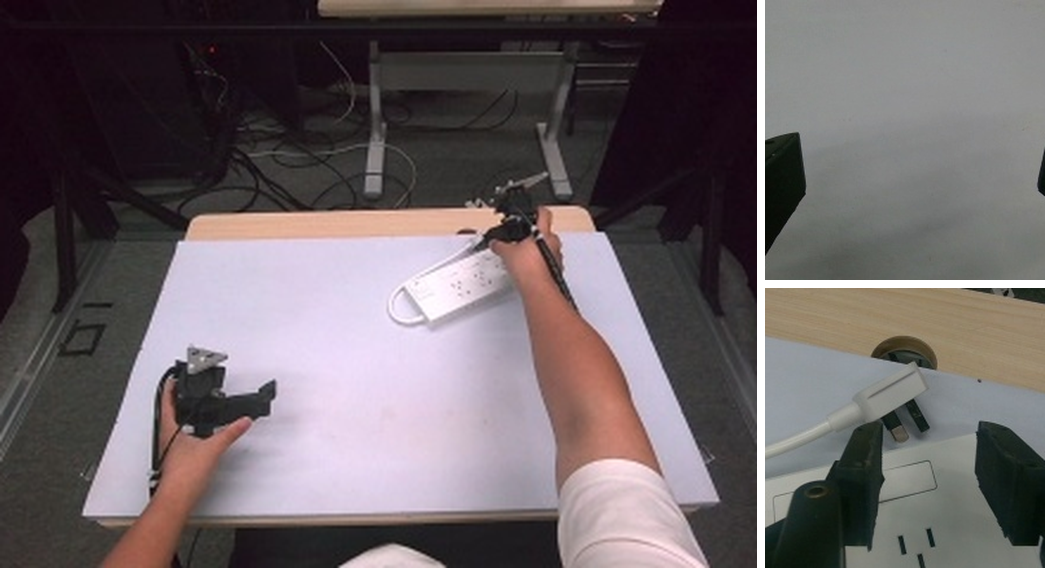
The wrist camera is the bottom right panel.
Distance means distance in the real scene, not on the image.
distance the point at x=998, y=558 and the point at x=774, y=342
About 18.3 centimeters, straight-line.
distance the point at x=768, y=432 and the point at x=1036, y=562
About 15.3 centimeters, straight-line.
distance the point at x=932, y=418 and the point at x=1026, y=413
About 5.6 centimeters, straight-line.
Distance from camera: which is greater, the point at x=1026, y=413 or the point at x=895, y=348?
It would be the point at x=895, y=348.
Please report the distance between the lens and the point at x=774, y=342.
It's about 18.9 centimeters away.
